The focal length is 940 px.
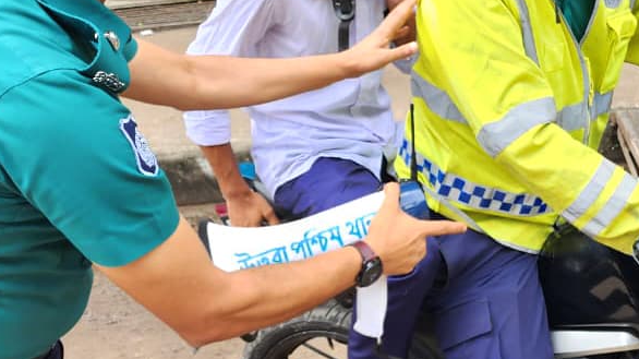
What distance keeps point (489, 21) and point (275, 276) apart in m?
0.66

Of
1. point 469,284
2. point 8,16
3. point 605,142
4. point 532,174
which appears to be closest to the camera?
point 8,16

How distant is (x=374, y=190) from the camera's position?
8.12ft

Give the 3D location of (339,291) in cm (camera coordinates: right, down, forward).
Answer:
(4, 20, 169)

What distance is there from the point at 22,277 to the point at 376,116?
1.28 metres

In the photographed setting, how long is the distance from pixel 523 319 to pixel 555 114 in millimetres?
487

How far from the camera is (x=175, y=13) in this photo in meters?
7.95

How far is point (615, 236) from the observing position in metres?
1.77

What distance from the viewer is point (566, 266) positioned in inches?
83.3

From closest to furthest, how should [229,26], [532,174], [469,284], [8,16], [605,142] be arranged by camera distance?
[8,16]
[532,174]
[469,284]
[229,26]
[605,142]

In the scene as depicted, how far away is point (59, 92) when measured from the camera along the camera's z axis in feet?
4.54

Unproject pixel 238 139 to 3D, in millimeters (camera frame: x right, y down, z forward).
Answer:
(-419, -216, 5059)

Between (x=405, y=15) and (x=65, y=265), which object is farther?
(x=405, y=15)

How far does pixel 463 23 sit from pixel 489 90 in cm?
15

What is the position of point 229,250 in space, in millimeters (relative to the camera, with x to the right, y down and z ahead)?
(-175, 139, 1936)

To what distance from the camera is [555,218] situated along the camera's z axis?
2.13m

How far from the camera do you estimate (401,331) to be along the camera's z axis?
7.23 feet

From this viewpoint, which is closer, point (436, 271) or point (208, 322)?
point (208, 322)

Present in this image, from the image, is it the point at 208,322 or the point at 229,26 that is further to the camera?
the point at 229,26

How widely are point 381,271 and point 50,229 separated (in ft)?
1.85

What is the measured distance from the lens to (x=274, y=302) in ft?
5.34

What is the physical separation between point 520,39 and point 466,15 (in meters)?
0.12

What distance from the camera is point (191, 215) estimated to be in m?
4.95
